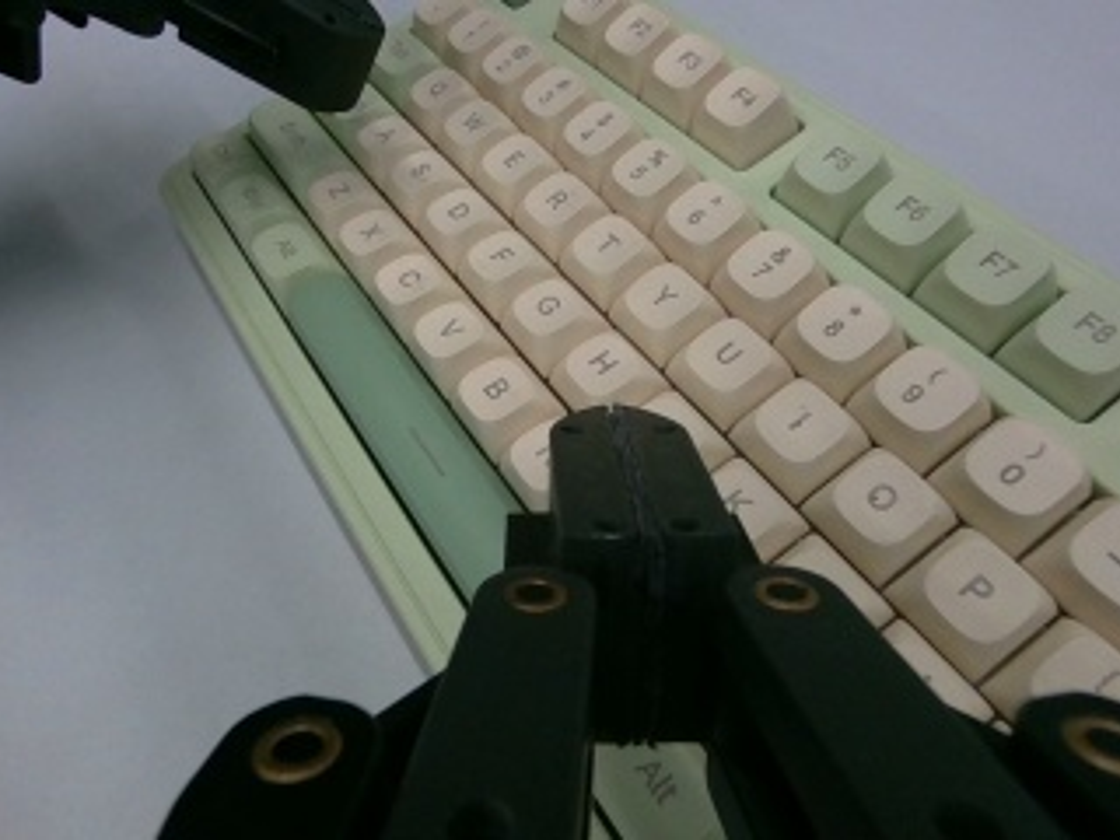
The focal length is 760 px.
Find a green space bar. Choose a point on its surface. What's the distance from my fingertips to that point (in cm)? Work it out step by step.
Where the fingertips would meet: pixel (604, 464), depth ≈ 11.2 cm
Green space bar: pixel (449, 488), depth ≈ 14.3 cm
Forward = object depth − fingertip depth = 14.3 − 11.2 = 3.1 cm
Right of the fingertips ≈ -2.7 cm
Down from the fingertips ≈ 0.6 cm
Straight-line distance = √(forward² + right² + down²) = √(3.1² + (-2.7)² + 0.6²) = 4.2 cm
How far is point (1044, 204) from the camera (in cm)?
18.8
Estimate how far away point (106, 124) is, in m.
0.277
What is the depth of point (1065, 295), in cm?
12.9
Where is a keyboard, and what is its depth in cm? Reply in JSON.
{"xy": [589, 222], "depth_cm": 16.8}
